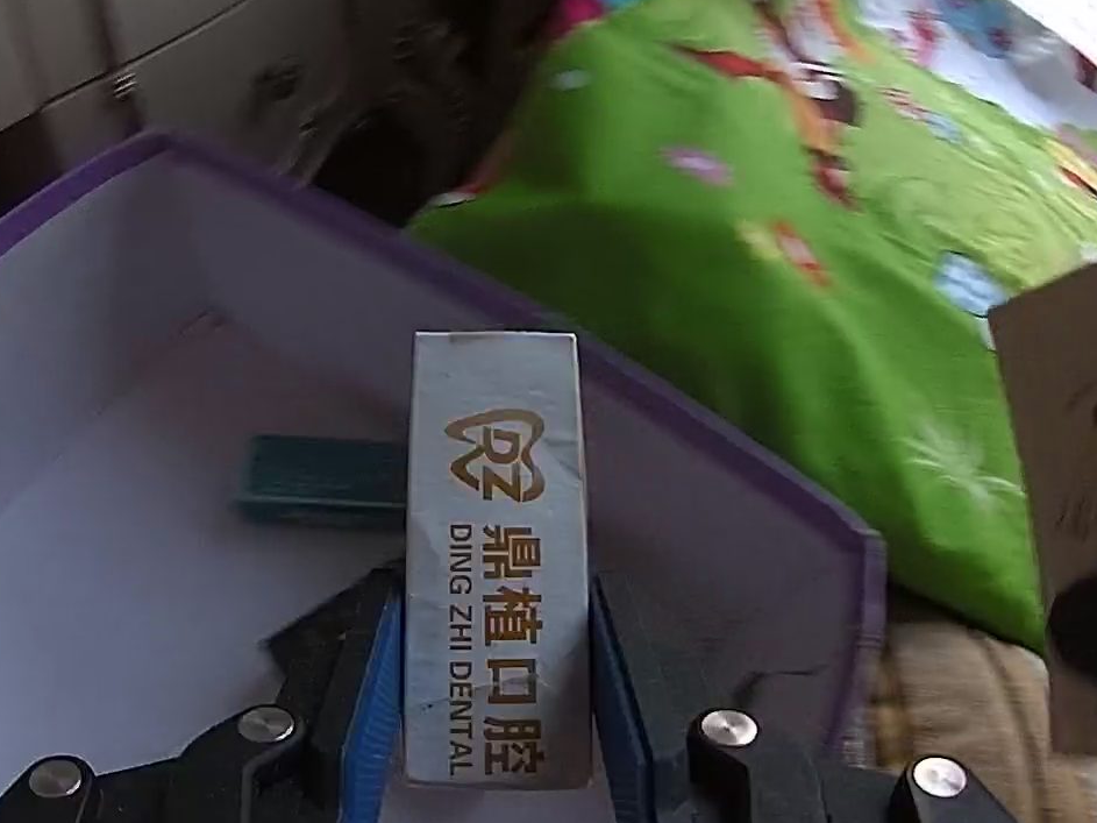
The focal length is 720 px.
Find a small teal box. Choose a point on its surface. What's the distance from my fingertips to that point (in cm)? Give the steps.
Where the fingertips would meet: at (489, 588), depth ≈ 13.1 cm
Small teal box: at (325, 492), depth ≈ 26.7 cm
Ahead = object depth - fingertip depth = 26.7 - 13.1 = 13.6 cm
Right of the fingertips ≈ -6.3 cm
Down from the fingertips ≈ 0.0 cm
Distance = sqrt(ahead^2 + right^2 + down^2) = sqrt(13.6^2 + (-6.3)^2 + 0.0^2) = 15.0 cm
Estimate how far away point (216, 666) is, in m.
0.245
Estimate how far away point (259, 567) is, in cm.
26.9
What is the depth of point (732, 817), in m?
0.066
